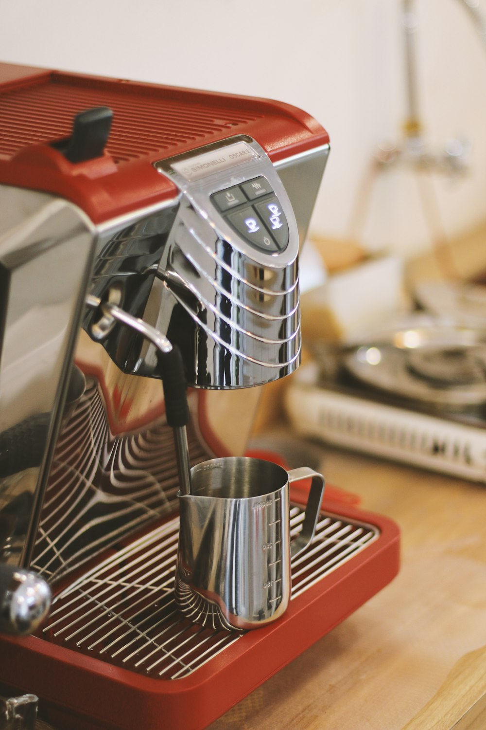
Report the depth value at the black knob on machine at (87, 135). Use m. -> Approximately 0.88 m.
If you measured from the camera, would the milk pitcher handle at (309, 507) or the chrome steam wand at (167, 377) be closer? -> The chrome steam wand is closer.
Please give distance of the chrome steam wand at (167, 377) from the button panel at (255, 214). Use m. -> Around 0.14 m.
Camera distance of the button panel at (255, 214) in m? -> Depth: 0.94 m.
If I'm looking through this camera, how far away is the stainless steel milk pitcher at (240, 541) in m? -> Approximately 1.00 m.
